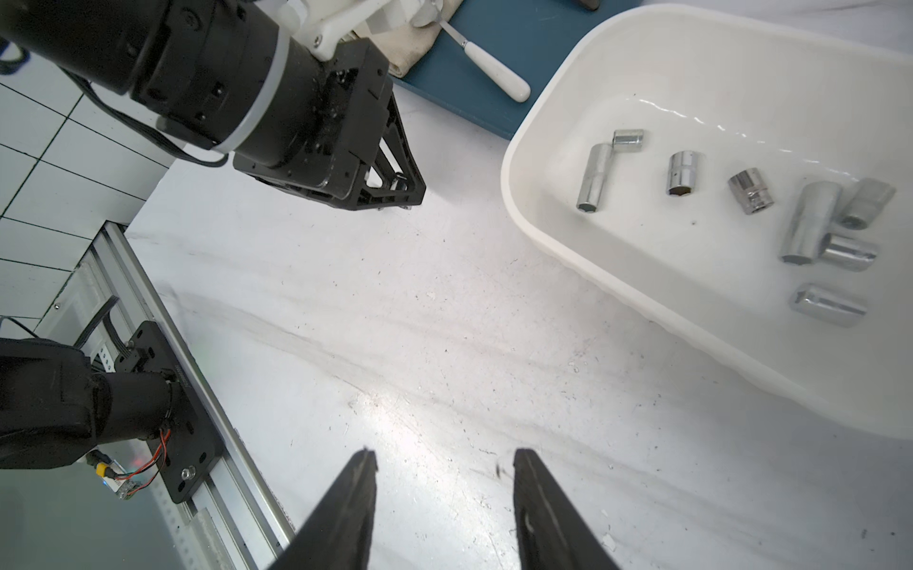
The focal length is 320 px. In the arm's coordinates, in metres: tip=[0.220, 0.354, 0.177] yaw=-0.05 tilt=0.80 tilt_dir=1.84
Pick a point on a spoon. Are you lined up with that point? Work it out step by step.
Spoon: at (496, 70)
Spot straight below the gripper: (513, 418)
Gap right in the image ~ 0.002 m
Gap up in the image ~ 0.284 m
Image right, in the arm's axes = (cos(yaw), sin(yaw)) = (cos(-0.05), sin(-0.05)) = (0.999, -0.050)
Image up, in the arm's axes = (-sin(yaw), cos(yaw)) = (0.050, 0.999)
Move = gap right * image right + gap up * image up = 0.002 * (0.999, -0.050) + 0.284 * (0.050, 0.999) = (0.016, 0.284) m
New position = tip + move = (0.220, 0.354) + (0.016, 0.284) = (0.236, 0.638) m
Length of the move = sqrt(0.016**2 + 0.284**2) = 0.284 m
Lined up (within 0.02 m)? 0.284 >= 0.02, so no
